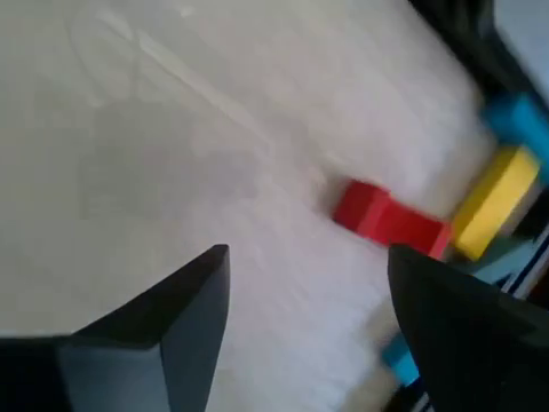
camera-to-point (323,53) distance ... 0.212 m.
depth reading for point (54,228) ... 0.189 m.
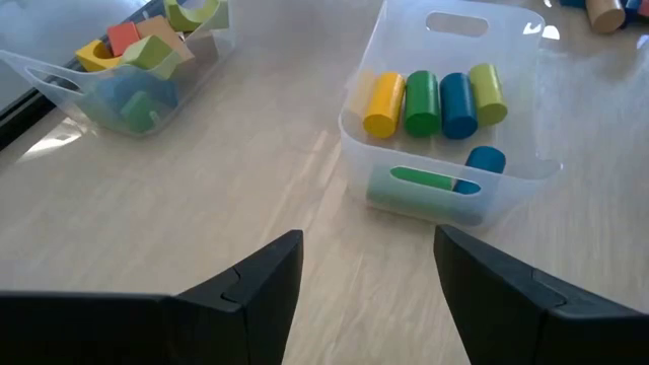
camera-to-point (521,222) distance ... 0.259 m.
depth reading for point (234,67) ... 0.375 m.
